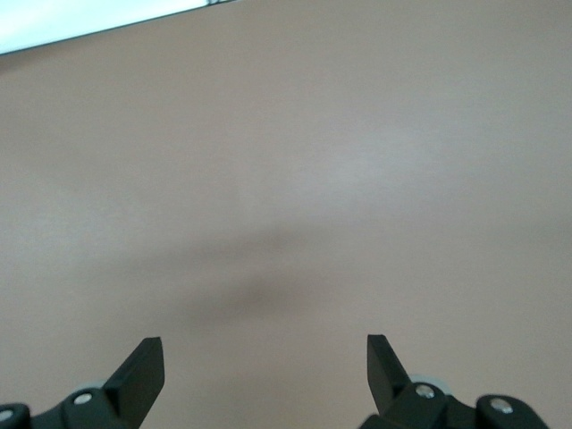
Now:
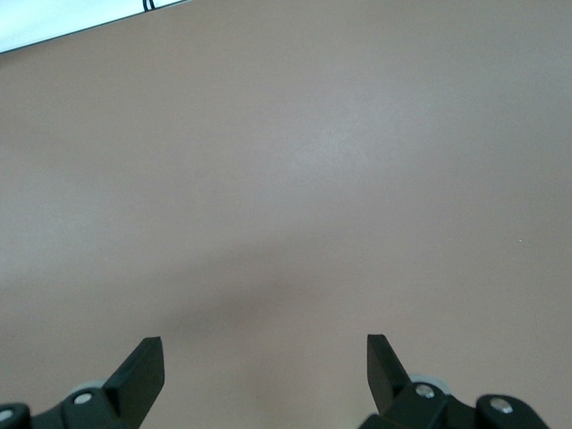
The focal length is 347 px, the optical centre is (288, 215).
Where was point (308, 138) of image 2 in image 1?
[404, 182]
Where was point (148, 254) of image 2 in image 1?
[181, 314]
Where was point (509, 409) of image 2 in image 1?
on the gripper
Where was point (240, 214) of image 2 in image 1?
[306, 274]
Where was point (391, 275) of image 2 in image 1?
[502, 373]
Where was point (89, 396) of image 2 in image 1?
on the gripper
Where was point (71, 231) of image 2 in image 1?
[87, 275]
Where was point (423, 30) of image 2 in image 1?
out of view
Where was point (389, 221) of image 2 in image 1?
[505, 299]
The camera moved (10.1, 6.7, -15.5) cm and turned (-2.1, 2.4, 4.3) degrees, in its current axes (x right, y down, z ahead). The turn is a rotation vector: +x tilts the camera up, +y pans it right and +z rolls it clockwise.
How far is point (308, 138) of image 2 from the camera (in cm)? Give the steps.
Same point in image 1: (404, 182)
Lens distortion: small
With the camera's turn undone = (404, 182) rotated by (2.1, -2.4, -4.3) degrees = (385, 162)
Disparity in x = 385 − 308 = 77 px
Pixels from centre = 385 − 288 = 97 px
Depth = (focal length × move right − pixels from centre × move ahead) ÷ disparity = (347 × 10.1 − 97 × (-15.5)) ÷ 77 = (3504.7 − (-1503.5)) ÷ 77 = 5008.2 ÷ 77 = 65.0 cm
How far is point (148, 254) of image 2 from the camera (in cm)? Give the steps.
Same point in image 1: (181, 314)
Lens distortion: small
With the camera's turn undone = (181, 314) rotated by (2.1, -2.4, -4.3) degrees = (173, 310)
Disparity in y = 310 − 254 = 56 px
Pixels from centre = 310 − 215 = 95 px
Depth = (focal length × move down − pixels from centre × move ahead) ÷ disparity = (347 × 6.7 − 95 × (-15.5)) ÷ 56 = (2324.9 − (-1472.5)) ÷ 56 = 3797.4 ÷ 56 = 67.8 cm
